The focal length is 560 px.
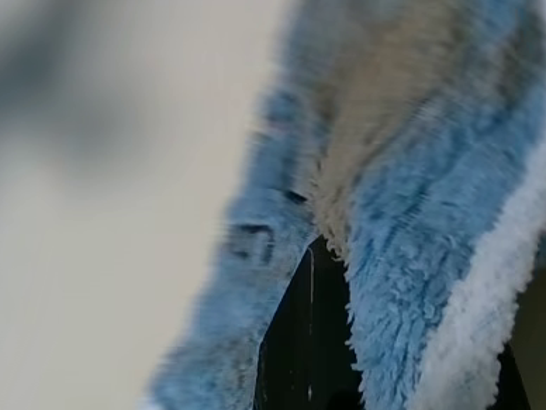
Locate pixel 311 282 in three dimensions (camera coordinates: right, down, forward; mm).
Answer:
(7, 14, 100)

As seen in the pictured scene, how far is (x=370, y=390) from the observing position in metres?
0.081

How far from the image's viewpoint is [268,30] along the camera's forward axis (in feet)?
0.623

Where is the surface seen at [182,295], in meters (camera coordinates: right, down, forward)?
(-0.032, 0.033, 0.204)

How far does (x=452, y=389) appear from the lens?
7.5 cm

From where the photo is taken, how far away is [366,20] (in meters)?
0.142

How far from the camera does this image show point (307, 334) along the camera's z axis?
9.1cm

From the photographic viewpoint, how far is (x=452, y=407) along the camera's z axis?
2.93 inches

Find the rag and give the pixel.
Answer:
[446, 226]

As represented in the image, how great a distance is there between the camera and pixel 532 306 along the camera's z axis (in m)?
0.130

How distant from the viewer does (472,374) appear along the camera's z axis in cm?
7.6
